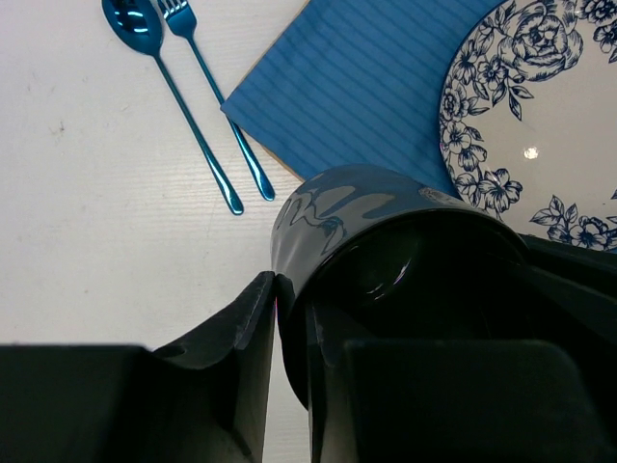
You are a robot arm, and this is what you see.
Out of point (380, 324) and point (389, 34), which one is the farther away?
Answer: Point (389, 34).
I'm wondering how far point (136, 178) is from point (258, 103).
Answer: 12.6 centimetres.
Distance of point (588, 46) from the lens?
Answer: 30.3 centimetres.
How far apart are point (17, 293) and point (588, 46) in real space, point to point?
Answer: 53.3 centimetres.
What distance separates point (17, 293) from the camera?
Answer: 33.7 centimetres.
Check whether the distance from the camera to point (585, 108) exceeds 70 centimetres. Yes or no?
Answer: No.
